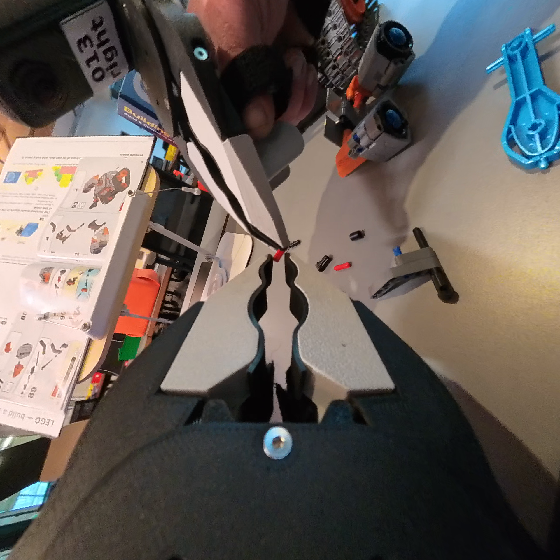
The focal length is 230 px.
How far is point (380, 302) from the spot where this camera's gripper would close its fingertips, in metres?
0.086

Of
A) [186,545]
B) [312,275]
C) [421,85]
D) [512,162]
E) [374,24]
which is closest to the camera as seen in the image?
[186,545]

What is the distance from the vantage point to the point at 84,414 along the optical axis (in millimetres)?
2846

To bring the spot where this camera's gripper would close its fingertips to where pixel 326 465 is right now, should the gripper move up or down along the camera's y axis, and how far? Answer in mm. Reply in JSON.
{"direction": "down", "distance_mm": 52}

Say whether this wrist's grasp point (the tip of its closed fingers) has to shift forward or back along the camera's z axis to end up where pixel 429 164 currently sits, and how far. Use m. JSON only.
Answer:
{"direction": "forward", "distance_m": 0.022}

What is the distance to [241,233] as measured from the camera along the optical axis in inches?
17.21

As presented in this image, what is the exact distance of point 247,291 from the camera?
0.100 m

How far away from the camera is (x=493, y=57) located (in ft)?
0.513

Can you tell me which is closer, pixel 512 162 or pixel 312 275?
pixel 312 275

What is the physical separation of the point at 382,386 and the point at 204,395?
4.8cm

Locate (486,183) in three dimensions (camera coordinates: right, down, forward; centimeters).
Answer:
(12.4, -5.8, 14.1)

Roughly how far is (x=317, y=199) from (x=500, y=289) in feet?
0.637

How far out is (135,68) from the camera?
6.40 inches

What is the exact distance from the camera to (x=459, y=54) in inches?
6.95

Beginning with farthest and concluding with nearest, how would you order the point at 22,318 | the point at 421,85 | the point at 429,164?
the point at 22,318 > the point at 421,85 > the point at 429,164

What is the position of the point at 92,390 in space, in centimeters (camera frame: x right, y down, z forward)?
(-244.7, 143.7, 305.9)

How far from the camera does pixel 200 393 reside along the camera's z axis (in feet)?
0.205

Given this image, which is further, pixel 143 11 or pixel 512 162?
pixel 512 162

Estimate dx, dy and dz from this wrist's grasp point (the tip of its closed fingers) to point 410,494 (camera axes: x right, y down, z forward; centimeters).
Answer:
(2.3, 5.4, -10.9)

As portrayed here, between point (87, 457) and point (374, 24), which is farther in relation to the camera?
point (374, 24)

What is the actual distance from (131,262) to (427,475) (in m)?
0.383

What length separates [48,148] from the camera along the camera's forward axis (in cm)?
40.9

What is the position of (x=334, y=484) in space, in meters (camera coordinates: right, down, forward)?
(0.010, 0.038, 0.043)

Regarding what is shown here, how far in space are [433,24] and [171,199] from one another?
148.6 centimetres

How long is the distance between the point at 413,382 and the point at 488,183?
0.473 ft

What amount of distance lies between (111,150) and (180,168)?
4.201 metres

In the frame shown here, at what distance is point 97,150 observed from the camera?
0.391 m
